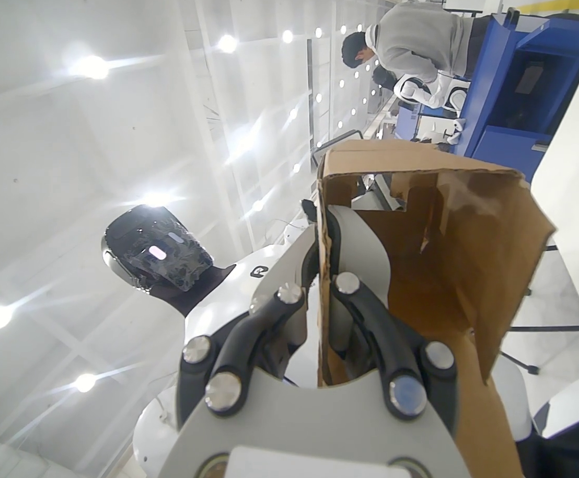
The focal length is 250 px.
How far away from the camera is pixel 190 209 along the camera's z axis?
13.981 feet

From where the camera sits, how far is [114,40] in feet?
9.345

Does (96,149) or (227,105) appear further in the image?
(227,105)

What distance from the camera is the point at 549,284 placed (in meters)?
1.346

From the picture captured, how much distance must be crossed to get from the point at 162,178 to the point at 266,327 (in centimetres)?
428.2

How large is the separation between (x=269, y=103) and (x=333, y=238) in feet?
18.127

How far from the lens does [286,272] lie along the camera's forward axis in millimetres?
97

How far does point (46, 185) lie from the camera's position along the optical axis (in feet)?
9.459

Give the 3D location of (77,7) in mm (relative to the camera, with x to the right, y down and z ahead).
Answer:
(-2396, -2554, 2488)

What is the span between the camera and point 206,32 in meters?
3.559

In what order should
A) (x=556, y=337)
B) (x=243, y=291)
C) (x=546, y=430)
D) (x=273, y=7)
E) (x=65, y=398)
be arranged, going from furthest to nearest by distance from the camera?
(x=273, y=7)
(x=65, y=398)
(x=556, y=337)
(x=546, y=430)
(x=243, y=291)

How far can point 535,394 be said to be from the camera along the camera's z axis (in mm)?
1211

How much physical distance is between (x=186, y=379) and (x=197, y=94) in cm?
455.8

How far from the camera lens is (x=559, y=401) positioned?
67.4 centimetres

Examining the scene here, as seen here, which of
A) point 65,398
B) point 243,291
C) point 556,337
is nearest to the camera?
point 243,291

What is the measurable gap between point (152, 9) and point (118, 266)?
4.184 meters

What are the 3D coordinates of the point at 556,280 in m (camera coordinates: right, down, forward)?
(1.579, 0.255, 1.297)

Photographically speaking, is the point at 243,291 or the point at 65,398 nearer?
the point at 243,291

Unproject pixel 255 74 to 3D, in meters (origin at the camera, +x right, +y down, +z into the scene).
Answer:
(-0.601, -3.051, 4.435)

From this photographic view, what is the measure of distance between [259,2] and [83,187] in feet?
13.613

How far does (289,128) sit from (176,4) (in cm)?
296.4

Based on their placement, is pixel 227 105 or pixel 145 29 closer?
pixel 145 29

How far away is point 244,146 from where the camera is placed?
4.712 m
